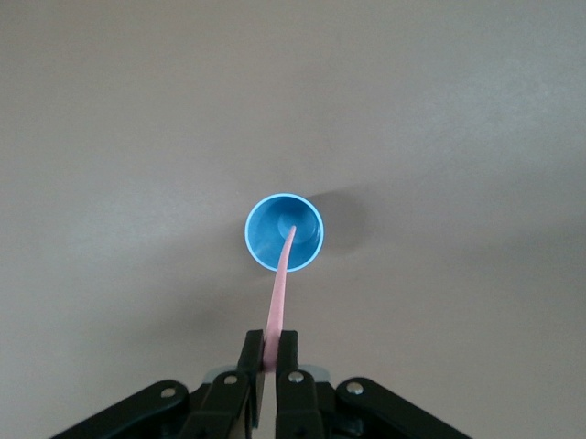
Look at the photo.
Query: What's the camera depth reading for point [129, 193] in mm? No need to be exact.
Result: 472 millimetres
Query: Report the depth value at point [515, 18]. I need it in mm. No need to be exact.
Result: 397 millimetres
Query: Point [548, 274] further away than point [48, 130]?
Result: no
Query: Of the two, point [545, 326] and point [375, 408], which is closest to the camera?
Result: point [375, 408]
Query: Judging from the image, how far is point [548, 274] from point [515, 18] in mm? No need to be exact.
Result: 297 millimetres
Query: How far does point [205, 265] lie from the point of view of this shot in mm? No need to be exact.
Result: 466 millimetres
